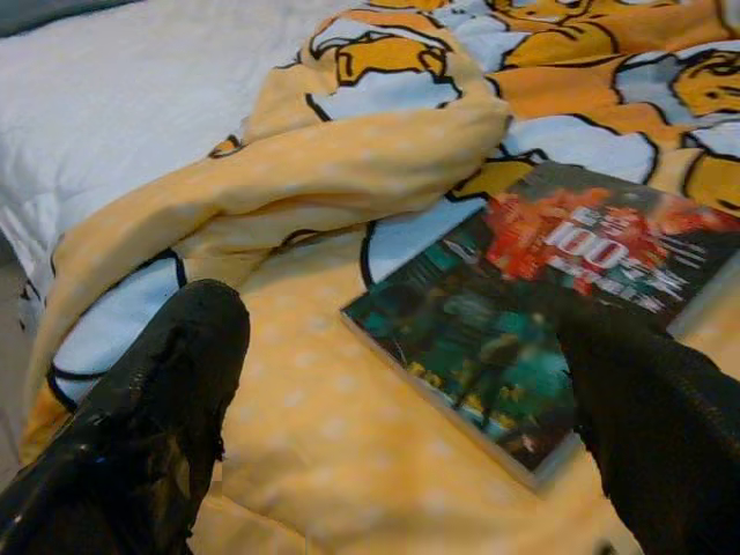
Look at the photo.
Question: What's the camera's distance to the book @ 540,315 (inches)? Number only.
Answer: 10.0

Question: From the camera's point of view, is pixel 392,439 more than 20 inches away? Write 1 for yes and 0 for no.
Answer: 0

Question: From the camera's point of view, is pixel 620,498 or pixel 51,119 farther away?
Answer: pixel 51,119

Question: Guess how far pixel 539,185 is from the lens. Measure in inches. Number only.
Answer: 13.2

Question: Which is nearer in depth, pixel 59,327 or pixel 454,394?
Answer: pixel 454,394

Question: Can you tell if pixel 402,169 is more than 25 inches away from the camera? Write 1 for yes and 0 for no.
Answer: 0

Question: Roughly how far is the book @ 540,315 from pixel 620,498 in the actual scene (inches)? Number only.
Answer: 7.2

